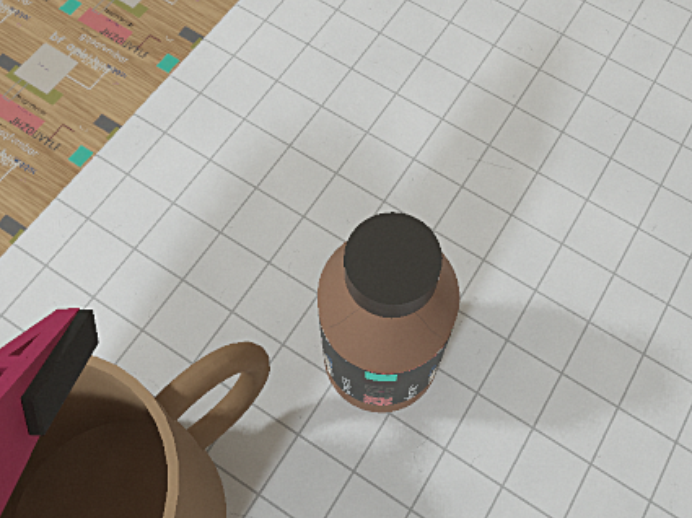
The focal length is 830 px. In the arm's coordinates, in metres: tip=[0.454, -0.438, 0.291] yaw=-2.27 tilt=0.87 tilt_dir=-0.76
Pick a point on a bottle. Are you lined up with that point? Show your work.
Bottle: pixel (386, 311)
Where the gripper would land if lowered straight down: (377, 475)
Error right in the image: about 0.000 m
Error up in the image: about 0.034 m
Image right, in the arm's axes = (cos(yaw), sin(yaw)) = (cos(-2.27), sin(-2.27)) = (-0.644, -0.765)
Image up, in the arm's axes = (-sin(yaw), cos(yaw)) = (0.765, -0.644)
Move = error right * image right + error up * image up = 0.000 * (-0.644, -0.765) + 0.034 * (0.765, -0.644) = (0.026, -0.022) m
New position = tip + move = (0.454, -0.438) + (0.026, -0.022) = (0.480, -0.460) m
Distance to move = sqrt(0.026^2 + (-0.022)^2) = 0.034 m
Lined up (within 0.02 m)? 0.034 >= 0.02, so no
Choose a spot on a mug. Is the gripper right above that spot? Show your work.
Mug: pixel (116, 500)
Where the gripper would land if lowered straight down: (377, 475)
Error right in the image: about -0.099 m
Error up in the image: about -0.008 m
Image right, in the arm's axes = (cos(yaw), sin(yaw)) = (cos(-2.27), sin(-2.27)) = (-0.644, -0.765)
Image up, in the arm's axes = (-sin(yaw), cos(yaw)) = (0.765, -0.644)
Move = error right * image right + error up * image up = -0.099 * (-0.644, -0.765) + (-0.008) * (0.765, -0.644) = (0.058, 0.081) m
New position = tip + move = (0.454, -0.438) + (0.058, 0.081) = (0.512, -0.357) m
Distance to move = sqrt(0.058^2 + 0.081^2) = 0.100 m
Lined up (within 0.02 m)? 0.100 >= 0.02, so no
